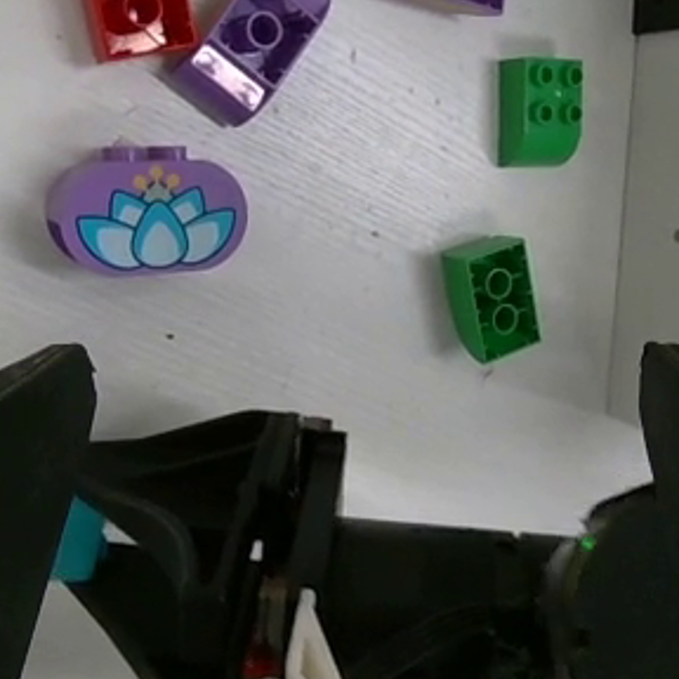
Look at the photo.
Measured along its longest side, the green brick seen at x=491, y=291 is about 5.1cm.
The green brick seen at x=491, y=291 has a width of 3.6cm.
